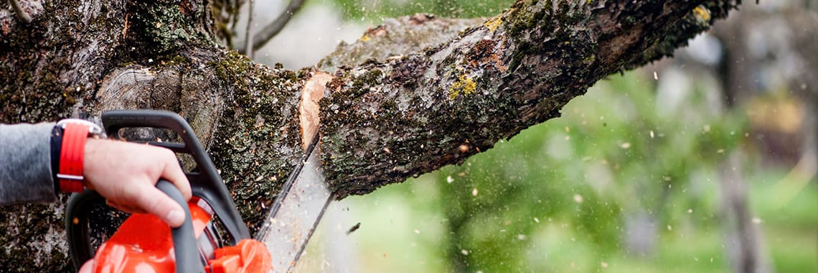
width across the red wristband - 0.8 inches.
